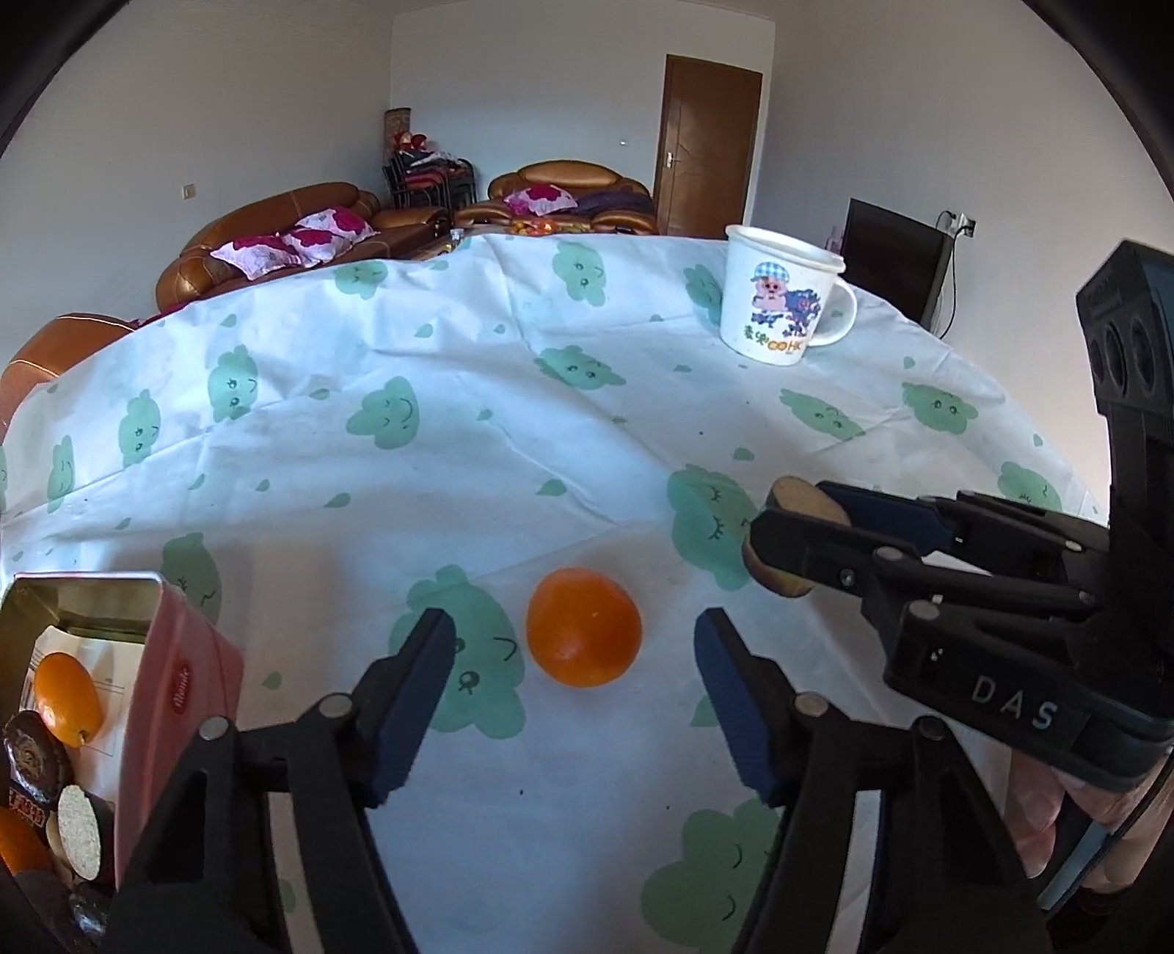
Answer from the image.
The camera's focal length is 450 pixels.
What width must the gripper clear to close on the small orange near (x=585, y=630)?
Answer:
Roughly 4 centimetres
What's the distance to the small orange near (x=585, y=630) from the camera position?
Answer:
Roughly 12 centimetres
